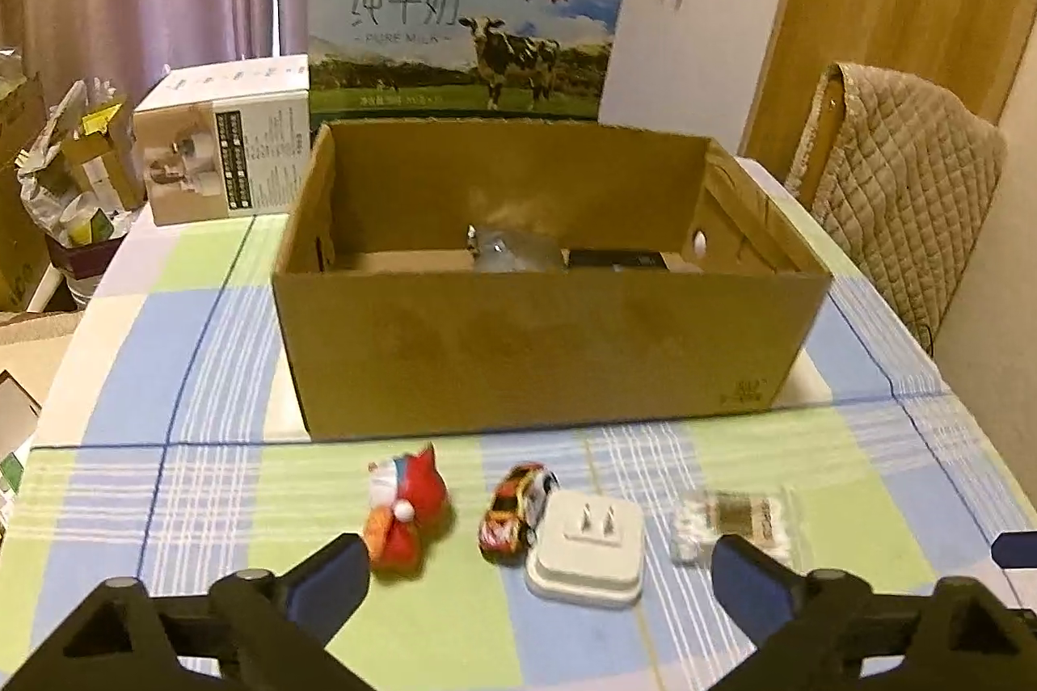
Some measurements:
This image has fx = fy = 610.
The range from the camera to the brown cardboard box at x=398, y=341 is 329 mm.
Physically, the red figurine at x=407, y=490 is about 65 mm in length.
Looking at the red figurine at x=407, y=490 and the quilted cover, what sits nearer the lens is the red figurine.
